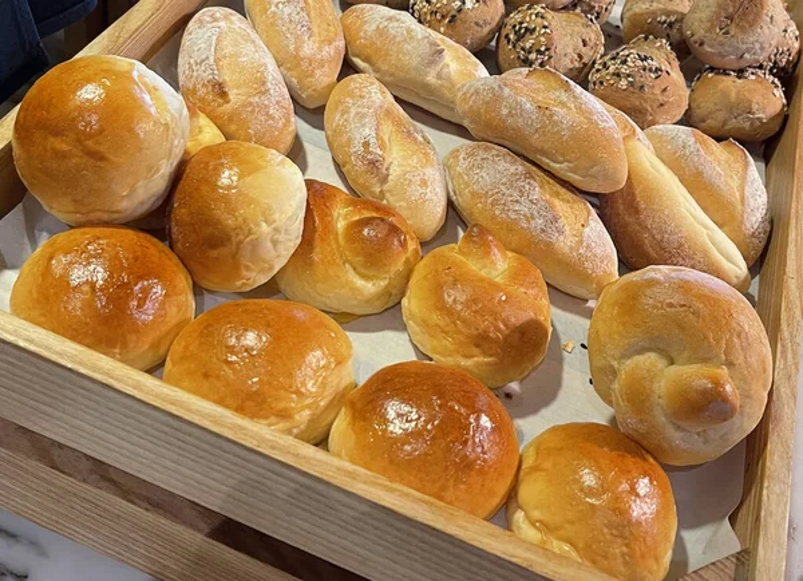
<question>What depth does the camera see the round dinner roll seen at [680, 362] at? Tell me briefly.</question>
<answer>Estimated at 54.7 cm.</answer>
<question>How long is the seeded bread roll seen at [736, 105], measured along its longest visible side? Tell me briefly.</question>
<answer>About 6.2 cm, I think.</answer>
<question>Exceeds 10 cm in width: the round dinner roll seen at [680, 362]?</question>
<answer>no</answer>
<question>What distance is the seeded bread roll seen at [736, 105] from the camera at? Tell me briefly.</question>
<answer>I'd say 72.0 cm.</answer>
